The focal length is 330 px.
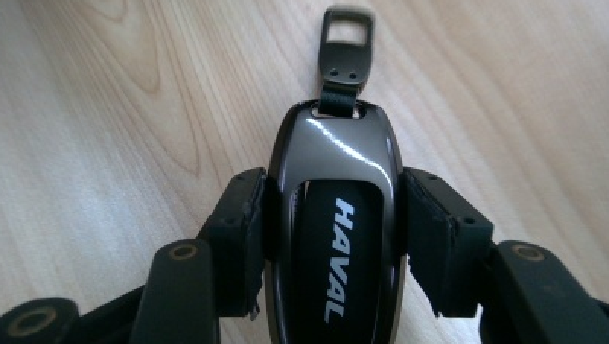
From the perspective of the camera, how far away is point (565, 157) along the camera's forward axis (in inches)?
5.31

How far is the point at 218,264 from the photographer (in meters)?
0.070

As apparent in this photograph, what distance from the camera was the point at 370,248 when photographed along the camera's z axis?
0.087 metres

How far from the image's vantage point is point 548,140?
0.136 m

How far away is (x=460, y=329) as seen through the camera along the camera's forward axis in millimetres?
127

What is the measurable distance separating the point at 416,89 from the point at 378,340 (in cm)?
9.9

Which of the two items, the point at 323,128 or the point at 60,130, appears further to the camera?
the point at 60,130

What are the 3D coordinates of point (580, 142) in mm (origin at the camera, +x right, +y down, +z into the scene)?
(114, -12, 135)

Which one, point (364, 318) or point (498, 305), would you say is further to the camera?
point (364, 318)

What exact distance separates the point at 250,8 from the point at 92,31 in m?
0.070

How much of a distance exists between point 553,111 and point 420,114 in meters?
0.056

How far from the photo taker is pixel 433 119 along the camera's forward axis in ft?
0.450

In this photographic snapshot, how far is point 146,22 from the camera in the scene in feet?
0.473

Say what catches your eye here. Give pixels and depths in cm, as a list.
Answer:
- glossy dark car key fob (329, 152): 9.1 cm

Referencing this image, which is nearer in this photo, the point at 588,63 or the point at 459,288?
the point at 459,288

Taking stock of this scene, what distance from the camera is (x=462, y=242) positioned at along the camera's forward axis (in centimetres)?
6.7

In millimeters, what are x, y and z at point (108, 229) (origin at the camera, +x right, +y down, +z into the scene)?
(-79, 23, 133)

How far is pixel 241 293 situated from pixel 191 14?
0.411 feet
